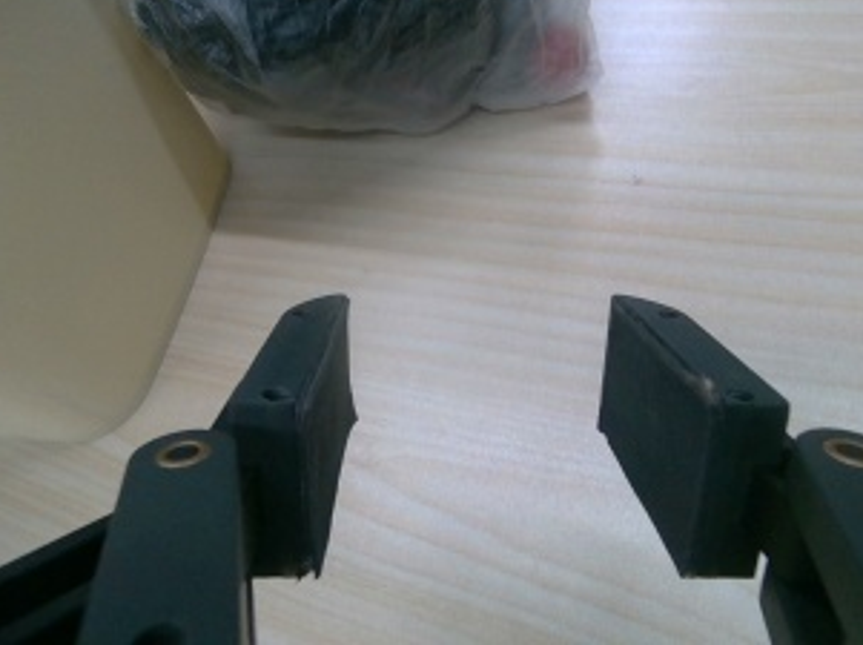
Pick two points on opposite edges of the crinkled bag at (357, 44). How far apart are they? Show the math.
Actual span ~ 14.6 cm
Opposite edges: (153, 44), (592, 44)
Apparent span = 592 - 153 = 439 px
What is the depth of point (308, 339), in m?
0.088
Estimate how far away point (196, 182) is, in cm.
24.7
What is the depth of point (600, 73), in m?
0.241
